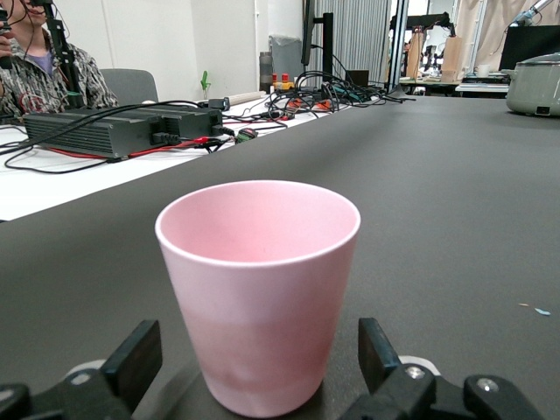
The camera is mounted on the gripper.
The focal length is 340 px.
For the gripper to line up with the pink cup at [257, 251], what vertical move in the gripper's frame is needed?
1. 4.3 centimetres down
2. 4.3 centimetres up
2
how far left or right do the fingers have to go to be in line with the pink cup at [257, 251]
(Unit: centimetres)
0.2 centimetres to the left.
